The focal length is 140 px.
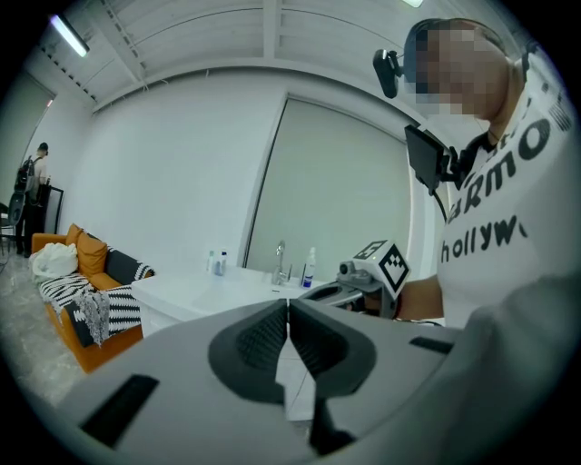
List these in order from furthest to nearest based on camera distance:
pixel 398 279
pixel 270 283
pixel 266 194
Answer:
pixel 266 194
pixel 270 283
pixel 398 279

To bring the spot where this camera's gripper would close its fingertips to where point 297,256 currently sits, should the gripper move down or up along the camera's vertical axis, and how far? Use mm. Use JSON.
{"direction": "down", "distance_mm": 124}

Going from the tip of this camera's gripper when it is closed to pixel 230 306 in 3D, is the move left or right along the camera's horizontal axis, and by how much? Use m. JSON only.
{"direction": "left", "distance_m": 0.205}

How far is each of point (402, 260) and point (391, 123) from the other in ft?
6.27

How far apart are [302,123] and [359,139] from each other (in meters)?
0.60

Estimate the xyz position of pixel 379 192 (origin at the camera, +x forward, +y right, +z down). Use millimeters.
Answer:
(1143, 875, -396)

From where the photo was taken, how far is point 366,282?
16.8 centimetres

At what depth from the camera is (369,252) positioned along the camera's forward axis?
0.19 meters

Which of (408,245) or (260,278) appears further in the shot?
(408,245)

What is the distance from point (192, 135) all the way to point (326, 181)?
1.16m

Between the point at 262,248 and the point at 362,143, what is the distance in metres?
1.41

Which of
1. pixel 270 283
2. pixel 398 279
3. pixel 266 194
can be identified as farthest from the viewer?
pixel 266 194

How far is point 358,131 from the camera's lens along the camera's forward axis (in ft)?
3.80

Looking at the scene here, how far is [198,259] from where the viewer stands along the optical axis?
0.77 meters

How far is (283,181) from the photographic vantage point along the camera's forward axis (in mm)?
1044

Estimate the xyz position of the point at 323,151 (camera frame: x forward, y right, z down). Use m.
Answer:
(1.096, 0.312, -0.734)

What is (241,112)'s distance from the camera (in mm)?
865

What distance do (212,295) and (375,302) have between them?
52.0cm

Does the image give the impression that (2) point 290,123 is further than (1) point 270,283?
Yes

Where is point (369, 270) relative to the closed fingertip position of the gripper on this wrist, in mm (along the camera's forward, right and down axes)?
(61, 104, -2)

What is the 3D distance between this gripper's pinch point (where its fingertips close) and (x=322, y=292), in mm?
120

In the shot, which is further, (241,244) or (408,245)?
(408,245)

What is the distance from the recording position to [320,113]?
1.12 m

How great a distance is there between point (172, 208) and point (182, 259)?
359 millimetres

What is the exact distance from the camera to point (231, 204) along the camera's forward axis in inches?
32.12

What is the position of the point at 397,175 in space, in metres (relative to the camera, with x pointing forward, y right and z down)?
(1.186, 1.170, -0.622)

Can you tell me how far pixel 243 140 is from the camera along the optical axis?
0.85 metres
